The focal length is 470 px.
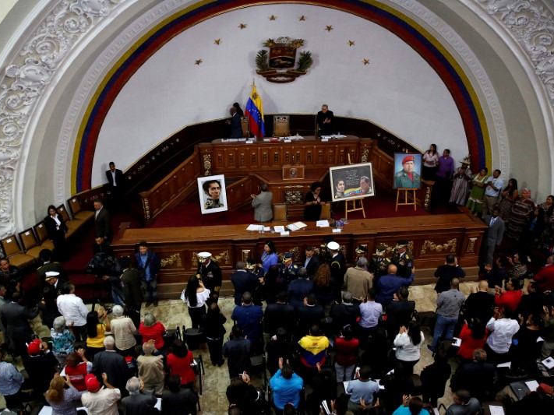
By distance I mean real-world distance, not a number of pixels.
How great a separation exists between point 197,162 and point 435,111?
21.0ft

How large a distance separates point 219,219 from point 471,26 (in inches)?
274

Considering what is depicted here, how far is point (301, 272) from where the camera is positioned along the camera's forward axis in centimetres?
696

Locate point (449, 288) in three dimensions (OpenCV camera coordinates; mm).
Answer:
(2766, 1302, 7463)

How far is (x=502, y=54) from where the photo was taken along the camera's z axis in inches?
383

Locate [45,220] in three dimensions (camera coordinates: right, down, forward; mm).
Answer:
(-4696, 269, 9505)

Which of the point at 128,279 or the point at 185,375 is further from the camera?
the point at 128,279

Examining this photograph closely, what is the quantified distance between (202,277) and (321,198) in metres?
5.19

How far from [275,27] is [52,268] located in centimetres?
795

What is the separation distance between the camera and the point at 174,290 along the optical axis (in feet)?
29.6

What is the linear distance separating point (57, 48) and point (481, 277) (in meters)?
9.22

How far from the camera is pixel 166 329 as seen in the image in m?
8.06

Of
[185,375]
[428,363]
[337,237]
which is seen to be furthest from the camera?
[337,237]

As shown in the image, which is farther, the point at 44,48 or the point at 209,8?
the point at 209,8

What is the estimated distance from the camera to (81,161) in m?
11.3

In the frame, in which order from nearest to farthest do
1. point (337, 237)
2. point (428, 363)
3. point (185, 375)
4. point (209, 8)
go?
point (185, 375), point (428, 363), point (337, 237), point (209, 8)

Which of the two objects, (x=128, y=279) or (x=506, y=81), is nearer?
(x=128, y=279)

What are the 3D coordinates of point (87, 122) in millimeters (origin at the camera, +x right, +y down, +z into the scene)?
(-4454, -1998, 11010)

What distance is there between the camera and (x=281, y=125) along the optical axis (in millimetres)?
13132

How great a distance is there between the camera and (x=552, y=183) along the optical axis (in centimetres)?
1015

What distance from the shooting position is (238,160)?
12.3 metres

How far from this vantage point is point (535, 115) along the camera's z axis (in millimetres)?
10043

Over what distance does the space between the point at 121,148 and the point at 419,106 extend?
26.1ft
